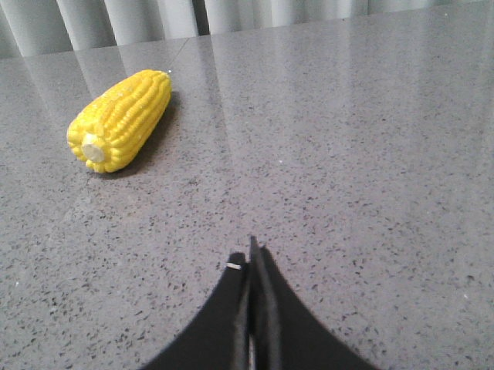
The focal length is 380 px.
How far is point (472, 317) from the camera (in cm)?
15.9
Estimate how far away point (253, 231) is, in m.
0.222
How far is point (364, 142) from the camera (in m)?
0.293
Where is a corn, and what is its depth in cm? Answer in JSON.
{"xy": [120, 120], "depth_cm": 28.7}
